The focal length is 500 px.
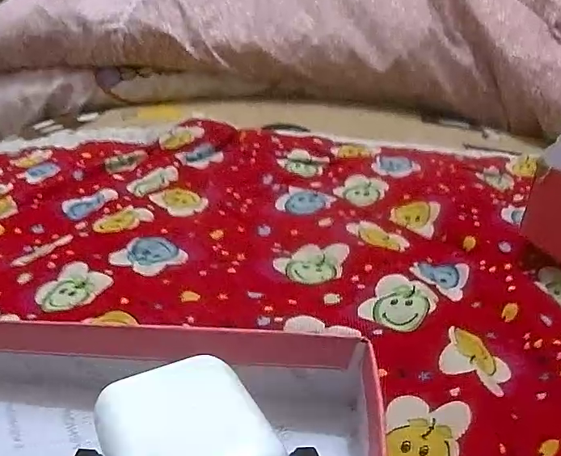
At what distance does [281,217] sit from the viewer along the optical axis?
1.024ft

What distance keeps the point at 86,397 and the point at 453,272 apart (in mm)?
196

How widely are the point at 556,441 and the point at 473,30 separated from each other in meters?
0.512

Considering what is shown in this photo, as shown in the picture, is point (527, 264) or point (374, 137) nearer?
point (527, 264)

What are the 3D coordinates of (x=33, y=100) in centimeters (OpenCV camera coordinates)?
(-34.1, -19.8, 63.9)

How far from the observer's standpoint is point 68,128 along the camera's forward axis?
1.909 feet

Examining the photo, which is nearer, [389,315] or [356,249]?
[389,315]

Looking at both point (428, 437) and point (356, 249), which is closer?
point (428, 437)

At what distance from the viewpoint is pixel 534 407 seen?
0.175 m

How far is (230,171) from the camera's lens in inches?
14.67

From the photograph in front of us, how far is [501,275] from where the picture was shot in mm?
258

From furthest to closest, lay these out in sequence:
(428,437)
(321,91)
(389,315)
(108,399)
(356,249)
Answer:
(321,91) → (356,249) → (389,315) → (428,437) → (108,399)

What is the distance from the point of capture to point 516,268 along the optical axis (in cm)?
26.7

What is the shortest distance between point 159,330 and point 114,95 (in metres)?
0.547

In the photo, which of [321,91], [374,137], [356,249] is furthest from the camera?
[321,91]

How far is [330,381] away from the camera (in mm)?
160

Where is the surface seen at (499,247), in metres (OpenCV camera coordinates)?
(0.135, 0.006, 0.287)

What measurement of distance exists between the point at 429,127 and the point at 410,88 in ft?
0.189

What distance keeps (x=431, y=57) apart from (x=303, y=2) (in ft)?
0.569

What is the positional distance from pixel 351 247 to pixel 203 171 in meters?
0.147

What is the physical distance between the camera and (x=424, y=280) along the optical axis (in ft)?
0.810

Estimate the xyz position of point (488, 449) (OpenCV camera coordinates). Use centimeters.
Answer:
(7.4, 7.1, 14.8)

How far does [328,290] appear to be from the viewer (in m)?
0.240
